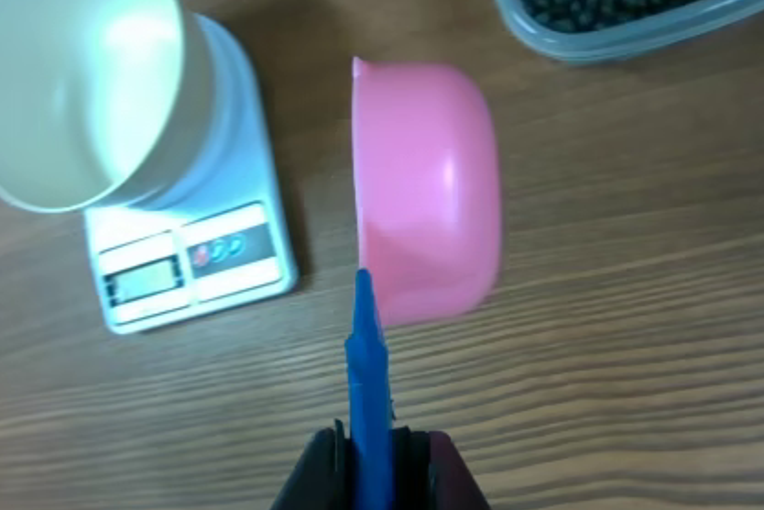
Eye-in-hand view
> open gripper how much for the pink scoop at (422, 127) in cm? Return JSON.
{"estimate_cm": 3.3}
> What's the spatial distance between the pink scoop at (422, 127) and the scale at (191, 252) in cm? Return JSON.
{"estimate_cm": 30.7}
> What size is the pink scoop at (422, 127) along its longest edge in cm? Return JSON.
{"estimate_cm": 6.1}
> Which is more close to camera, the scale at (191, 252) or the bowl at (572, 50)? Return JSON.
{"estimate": "bowl"}
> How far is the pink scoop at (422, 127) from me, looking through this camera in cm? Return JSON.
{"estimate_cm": 13.5}
